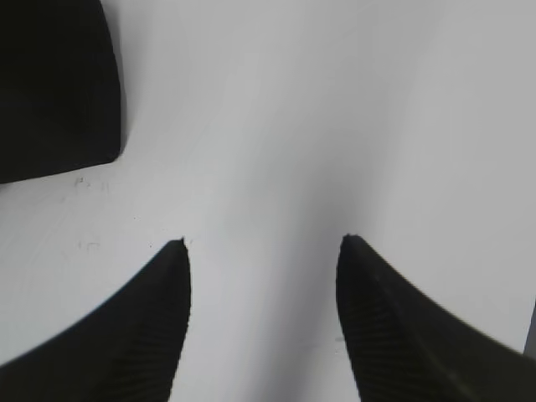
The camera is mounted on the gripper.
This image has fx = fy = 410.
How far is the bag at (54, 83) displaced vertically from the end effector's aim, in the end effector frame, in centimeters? up by 1.9
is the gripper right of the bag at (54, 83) Yes.
